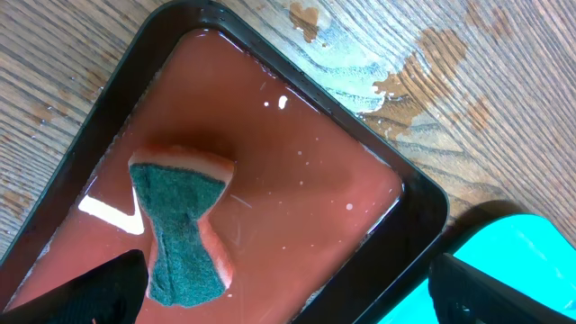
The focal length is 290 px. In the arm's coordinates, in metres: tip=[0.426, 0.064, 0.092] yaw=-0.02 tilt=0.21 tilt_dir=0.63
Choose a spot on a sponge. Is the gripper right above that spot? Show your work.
Sponge: pixel (181, 175)
Spot straight below the gripper: (261, 167)
Error right in the picture ≈ -0.043 m
Error up in the picture ≈ 0.008 m, after correcting for the viewing angle (in raw pixels, the point is below the landing spot)
Picture right, in the arm's axes = (cos(yaw), sin(yaw)) = (cos(-0.02), sin(-0.02)) = (1.000, -0.020)
Picture up, in the arm's axes = (-sin(yaw), cos(yaw)) = (0.020, 1.000)
Move = error right × picture right + error up × picture up = -0.043 × (1.000, -0.020) + 0.008 × (0.020, 1.000) = (-0.043, 0.009) m
New position = tip + move = (0.426, 0.064) + (-0.043, 0.009) = (0.383, 0.073) m
Distance to move = √((-0.043)² + 0.009²) = 0.044 m
Lined up (within 0.02 m)? 0.044 ≥ 0.02, so no
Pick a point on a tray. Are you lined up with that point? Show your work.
Tray: pixel (405, 233)
Spot straight below the gripper: (261, 167)
Error right in the picture ≈ 0.091 m
Error up in the picture ≈ -0.043 m
Picture right, in the arm's axes = (cos(yaw), sin(yaw)) = (cos(-0.02), sin(-0.02)) = (1.000, -0.020)
Picture up, in the arm's axes = (-sin(yaw), cos(yaw)) = (0.020, 1.000)
Move = error right × picture right + error up × picture up = 0.091 × (1.000, -0.020) + (-0.043) × (0.020, 1.000) = (0.090, -0.045) m
New position = tip + move = (0.426, 0.064) + (0.090, -0.045) = (0.516, 0.019) m
Distance to move = √(0.090² + (-0.045)²) = 0.101 m
Lined up (within 0.02 m)? 0.101 ≥ 0.02, so no
